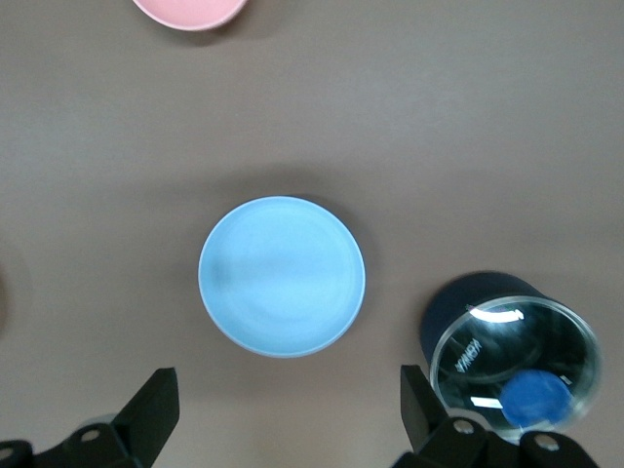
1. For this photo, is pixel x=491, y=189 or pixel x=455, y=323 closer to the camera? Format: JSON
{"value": "pixel x=455, y=323"}
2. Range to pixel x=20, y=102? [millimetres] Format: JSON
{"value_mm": 446}
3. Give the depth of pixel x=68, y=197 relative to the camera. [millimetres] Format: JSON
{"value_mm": 471}
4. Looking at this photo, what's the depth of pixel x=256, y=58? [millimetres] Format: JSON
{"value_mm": 418}
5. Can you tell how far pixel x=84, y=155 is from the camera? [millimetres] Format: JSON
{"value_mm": 457}
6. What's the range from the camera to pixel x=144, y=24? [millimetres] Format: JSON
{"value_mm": 417}
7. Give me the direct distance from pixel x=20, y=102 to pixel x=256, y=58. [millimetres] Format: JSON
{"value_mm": 290}
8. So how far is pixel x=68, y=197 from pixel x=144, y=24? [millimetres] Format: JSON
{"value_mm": 229}
